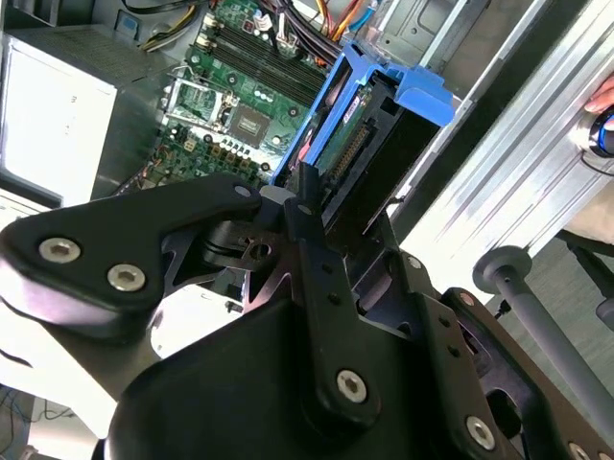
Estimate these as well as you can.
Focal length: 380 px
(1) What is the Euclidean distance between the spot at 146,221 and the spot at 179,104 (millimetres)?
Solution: They're about 386 mm apart.
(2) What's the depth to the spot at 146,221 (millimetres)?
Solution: About 83 mm.
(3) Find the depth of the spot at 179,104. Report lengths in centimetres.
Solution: It's 42.7 cm away.
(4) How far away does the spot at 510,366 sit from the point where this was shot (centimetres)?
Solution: 9.8 cm or so.
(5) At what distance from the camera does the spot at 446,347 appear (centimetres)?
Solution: Roughly 8.5 cm from the viewpoint.
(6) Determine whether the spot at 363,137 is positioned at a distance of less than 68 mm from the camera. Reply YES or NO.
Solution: NO
